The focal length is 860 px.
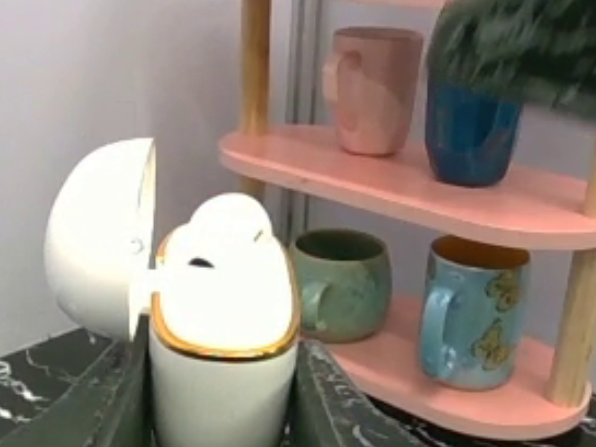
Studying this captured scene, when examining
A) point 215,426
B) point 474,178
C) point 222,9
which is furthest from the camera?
point 222,9

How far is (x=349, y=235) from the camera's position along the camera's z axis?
83.9 centimetres

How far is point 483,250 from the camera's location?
72.8 cm

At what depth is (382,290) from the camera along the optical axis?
0.81m

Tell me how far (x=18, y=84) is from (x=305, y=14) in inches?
15.19

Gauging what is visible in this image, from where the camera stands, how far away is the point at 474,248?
731mm

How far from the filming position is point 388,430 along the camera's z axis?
10.2cm

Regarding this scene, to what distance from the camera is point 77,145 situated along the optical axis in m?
0.82

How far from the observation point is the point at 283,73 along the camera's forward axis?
3.377 feet

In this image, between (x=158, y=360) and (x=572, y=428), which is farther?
(x=572, y=428)

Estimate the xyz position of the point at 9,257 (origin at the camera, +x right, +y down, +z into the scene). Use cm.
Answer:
(-27.3, 3.2, 78.9)

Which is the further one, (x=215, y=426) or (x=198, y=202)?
(x=198, y=202)

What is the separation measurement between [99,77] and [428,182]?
1.079 feet

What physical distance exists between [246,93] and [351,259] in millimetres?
201

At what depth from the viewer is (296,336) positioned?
0.13 m

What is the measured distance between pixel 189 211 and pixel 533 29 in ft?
2.77

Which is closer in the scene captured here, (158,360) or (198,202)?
(158,360)

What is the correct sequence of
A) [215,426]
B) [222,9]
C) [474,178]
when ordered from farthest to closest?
[222,9], [474,178], [215,426]

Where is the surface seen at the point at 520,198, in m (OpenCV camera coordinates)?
(0.181, -0.020, 0.717)

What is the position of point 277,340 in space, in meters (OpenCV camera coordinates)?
(-0.003, 0.017, 0.122)

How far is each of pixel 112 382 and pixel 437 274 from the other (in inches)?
24.36

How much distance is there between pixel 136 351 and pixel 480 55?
0.07 meters

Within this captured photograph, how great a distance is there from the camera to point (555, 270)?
0.83 meters
